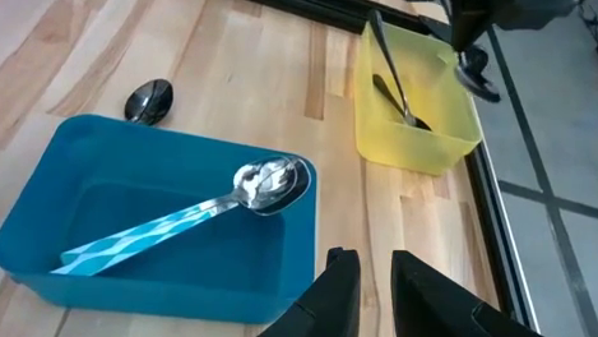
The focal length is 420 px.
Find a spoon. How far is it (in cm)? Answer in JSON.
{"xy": [272, 180], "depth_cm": 31.7}
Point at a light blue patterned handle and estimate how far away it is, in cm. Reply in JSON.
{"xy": [87, 259], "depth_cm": 28.0}
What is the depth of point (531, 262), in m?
1.65
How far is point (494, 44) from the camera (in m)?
2.76
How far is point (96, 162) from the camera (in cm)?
32.1
